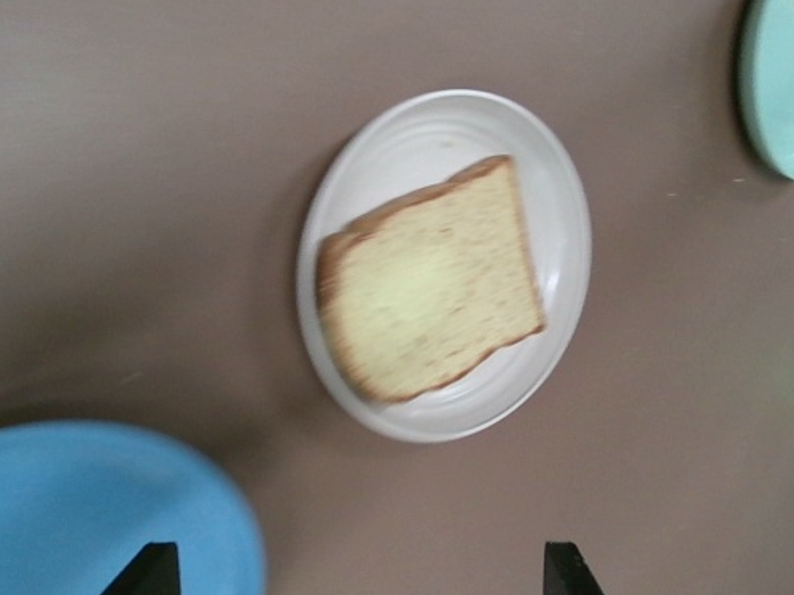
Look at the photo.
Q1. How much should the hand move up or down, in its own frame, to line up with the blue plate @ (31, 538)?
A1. The gripper's vertical error to the blue plate @ (31, 538), expressed in its own frame, is 0.045 meters down.

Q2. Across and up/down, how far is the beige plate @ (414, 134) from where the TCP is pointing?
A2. Needs 0.016 meters right and 0.150 meters up to point at the beige plate @ (414, 134).

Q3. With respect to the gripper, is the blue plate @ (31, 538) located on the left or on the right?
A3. Left, as far as I can tell.

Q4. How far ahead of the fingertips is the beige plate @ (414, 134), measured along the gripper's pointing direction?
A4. It's 0.192 meters.

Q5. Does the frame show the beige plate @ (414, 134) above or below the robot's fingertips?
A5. The beige plate @ (414, 134) appears above the robot's fingertips in the frame.

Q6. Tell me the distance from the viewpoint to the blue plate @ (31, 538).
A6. About 0.276 meters from the camera.

